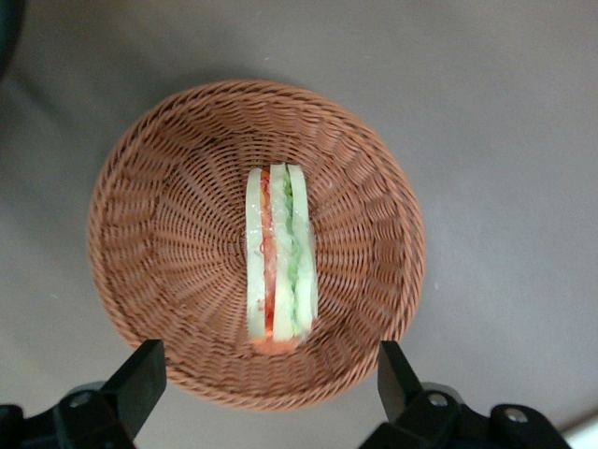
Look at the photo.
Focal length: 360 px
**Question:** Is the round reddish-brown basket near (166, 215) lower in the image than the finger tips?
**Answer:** No.

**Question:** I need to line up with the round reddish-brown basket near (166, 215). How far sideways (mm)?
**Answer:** Roughly 117 mm left for the round reddish-brown basket near (166, 215).

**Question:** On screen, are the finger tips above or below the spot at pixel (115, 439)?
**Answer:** In the image, the finger tips are above the spot at pixel (115, 439).

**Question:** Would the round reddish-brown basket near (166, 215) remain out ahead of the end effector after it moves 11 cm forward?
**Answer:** Yes.

